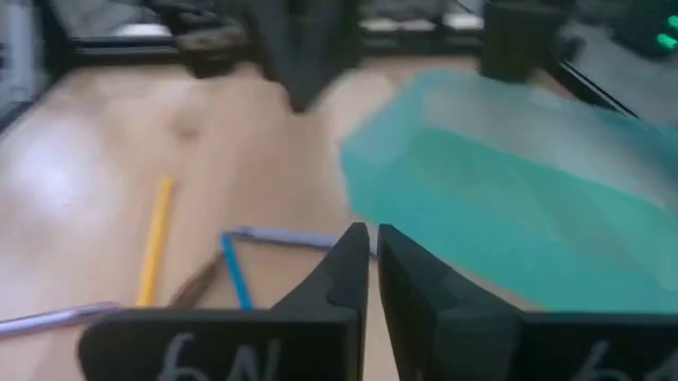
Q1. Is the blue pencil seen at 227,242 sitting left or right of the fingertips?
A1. Left.

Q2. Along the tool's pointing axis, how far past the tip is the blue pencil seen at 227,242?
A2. ~6.0 inches.

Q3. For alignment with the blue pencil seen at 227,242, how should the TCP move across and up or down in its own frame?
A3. Left by 4.0 inches, then down by 3.3 inches.

